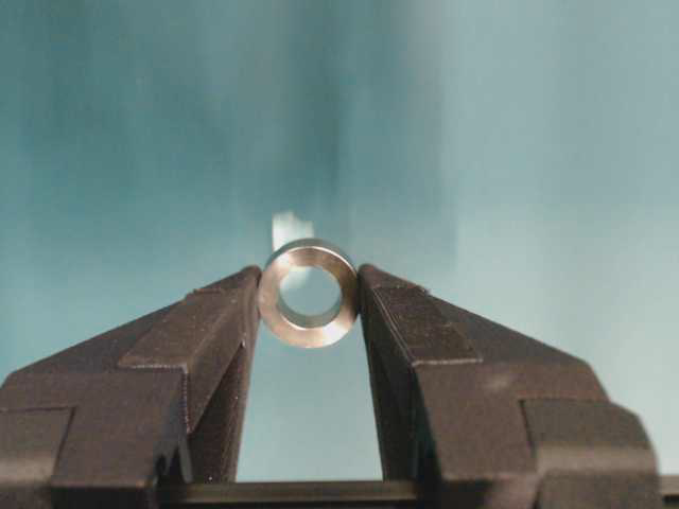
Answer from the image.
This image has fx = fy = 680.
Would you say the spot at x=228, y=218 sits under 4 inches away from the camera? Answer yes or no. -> no
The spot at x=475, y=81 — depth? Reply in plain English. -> The depth is 6.9 inches.
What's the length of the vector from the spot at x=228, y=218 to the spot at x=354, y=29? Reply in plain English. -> Roughly 2.3 inches in a straight line.
